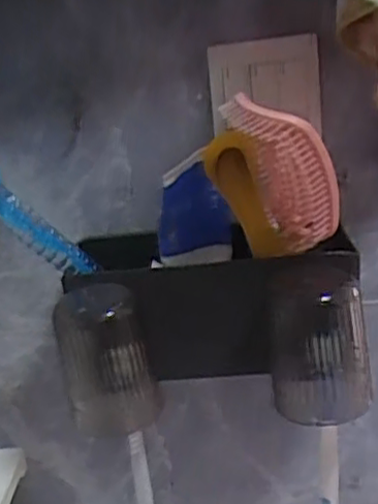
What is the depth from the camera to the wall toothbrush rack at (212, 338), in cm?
52.8
